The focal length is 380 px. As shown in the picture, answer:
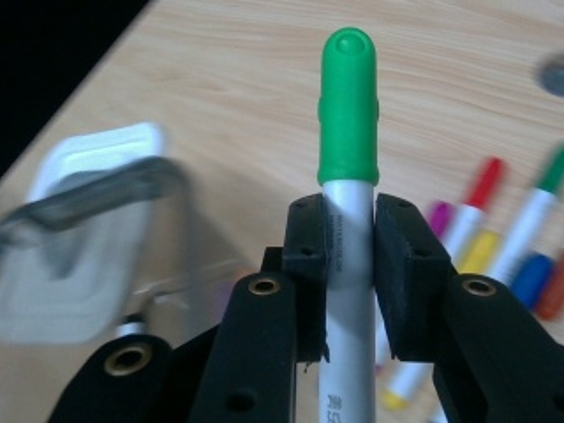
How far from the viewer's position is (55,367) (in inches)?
14.34

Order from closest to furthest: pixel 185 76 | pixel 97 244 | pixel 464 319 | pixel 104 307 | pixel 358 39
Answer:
pixel 464 319 → pixel 358 39 → pixel 104 307 → pixel 97 244 → pixel 185 76

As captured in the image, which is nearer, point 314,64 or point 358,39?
point 358,39

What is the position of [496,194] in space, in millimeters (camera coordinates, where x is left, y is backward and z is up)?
(-162, -278, 13)

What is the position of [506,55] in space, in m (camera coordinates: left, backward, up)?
(-0.200, -0.324, 0.139)

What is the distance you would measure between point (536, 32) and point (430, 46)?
0.091m

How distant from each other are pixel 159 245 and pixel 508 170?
1.030ft

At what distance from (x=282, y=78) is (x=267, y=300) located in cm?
38.2

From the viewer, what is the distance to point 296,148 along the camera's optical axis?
36.7 centimetres

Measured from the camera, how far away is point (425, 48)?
0.360 metres

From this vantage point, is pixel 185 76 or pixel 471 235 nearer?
pixel 471 235

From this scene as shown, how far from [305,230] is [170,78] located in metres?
0.462

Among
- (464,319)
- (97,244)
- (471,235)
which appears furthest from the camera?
(97,244)

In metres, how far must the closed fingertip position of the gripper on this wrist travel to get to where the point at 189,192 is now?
0.129

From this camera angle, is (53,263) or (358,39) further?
(53,263)

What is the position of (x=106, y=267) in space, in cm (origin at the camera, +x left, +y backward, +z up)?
(16.8, -38.3, -5.4)

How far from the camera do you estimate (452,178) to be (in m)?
0.296

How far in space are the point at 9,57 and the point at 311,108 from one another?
55.6cm

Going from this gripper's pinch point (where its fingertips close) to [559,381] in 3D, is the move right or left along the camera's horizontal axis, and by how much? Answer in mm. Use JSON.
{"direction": "right", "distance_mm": 19}

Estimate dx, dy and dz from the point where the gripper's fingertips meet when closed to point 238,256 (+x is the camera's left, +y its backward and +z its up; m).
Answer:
(0.054, -0.229, -0.033)

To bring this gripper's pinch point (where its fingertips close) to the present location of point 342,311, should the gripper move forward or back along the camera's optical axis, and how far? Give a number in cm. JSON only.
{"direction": "back", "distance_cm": 2.1}

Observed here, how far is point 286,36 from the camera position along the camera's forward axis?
44.2 centimetres

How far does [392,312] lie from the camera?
0.263ft

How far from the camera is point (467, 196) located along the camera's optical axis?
271 millimetres

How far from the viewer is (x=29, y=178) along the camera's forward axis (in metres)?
0.507

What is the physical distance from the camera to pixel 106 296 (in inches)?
14.42

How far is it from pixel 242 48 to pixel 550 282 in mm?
399
